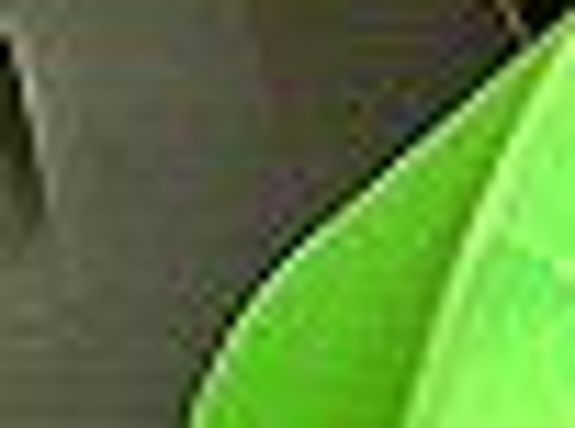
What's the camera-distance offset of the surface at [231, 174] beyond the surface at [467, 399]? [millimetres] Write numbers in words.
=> three hundred thirty-two millimetres
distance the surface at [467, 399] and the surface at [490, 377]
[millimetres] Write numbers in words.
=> six millimetres
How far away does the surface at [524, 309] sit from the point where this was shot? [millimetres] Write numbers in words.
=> one hundred eighty-seven millimetres
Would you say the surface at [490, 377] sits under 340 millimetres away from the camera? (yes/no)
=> yes
